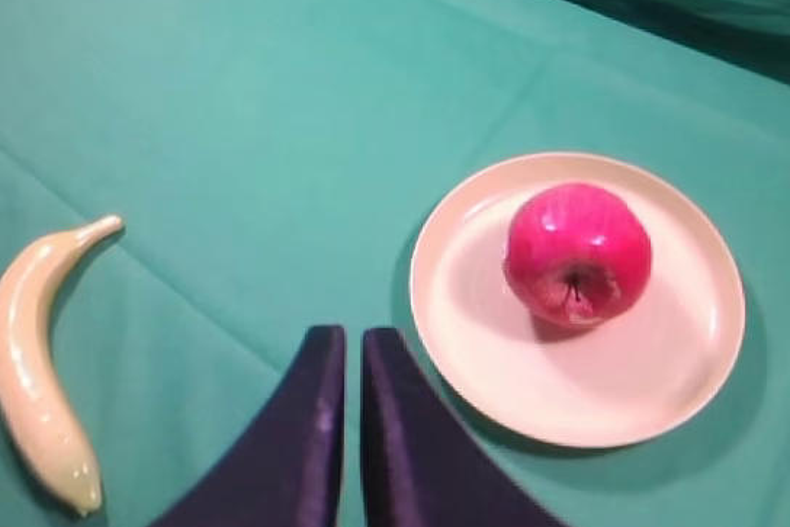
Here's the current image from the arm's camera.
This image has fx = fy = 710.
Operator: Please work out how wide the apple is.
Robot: 7.6 cm
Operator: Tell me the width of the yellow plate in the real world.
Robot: 18.8 cm
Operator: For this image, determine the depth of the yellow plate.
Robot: 39.9 cm
